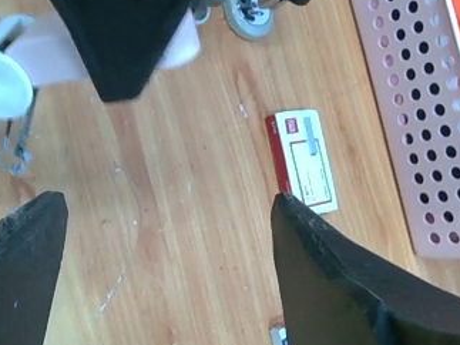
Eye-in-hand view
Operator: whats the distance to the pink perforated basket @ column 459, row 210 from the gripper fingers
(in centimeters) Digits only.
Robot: 30
